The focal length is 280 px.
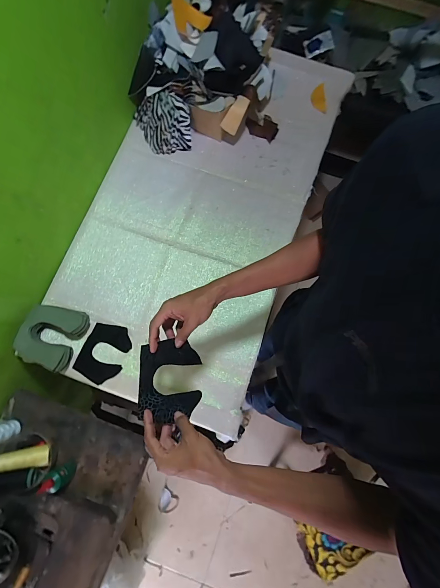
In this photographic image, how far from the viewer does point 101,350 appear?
0.750 meters

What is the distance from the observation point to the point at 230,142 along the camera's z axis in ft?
2.914

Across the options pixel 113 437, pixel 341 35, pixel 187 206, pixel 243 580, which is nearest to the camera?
pixel 113 437

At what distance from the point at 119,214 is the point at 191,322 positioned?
20.41 inches

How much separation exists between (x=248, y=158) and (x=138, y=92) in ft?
1.225

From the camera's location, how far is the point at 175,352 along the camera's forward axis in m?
0.517

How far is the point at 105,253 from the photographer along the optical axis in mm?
813

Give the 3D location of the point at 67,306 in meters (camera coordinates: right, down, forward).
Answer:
(-0.423, 0.034, 0.779)

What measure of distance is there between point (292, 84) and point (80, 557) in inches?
55.84

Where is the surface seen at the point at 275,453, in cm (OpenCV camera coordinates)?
(27.1, 77.1, 135.9)

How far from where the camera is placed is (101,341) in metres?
0.758

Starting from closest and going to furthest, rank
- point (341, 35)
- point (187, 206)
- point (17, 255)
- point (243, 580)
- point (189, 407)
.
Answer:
point (189, 407) < point (17, 255) < point (187, 206) < point (341, 35) < point (243, 580)

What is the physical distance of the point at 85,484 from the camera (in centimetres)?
68.8

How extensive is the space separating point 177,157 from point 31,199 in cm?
43.5

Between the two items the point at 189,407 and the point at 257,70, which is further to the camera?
the point at 257,70

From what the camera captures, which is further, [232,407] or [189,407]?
[232,407]

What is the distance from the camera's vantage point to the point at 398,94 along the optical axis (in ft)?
3.278

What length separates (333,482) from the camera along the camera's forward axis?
408 mm

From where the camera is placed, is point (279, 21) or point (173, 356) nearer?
point (173, 356)

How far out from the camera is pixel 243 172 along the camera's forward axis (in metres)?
0.872

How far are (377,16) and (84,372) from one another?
1487 millimetres

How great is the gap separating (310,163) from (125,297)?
2.242 ft

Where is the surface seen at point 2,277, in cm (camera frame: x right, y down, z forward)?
(-48.4, -3.7, 62.5)
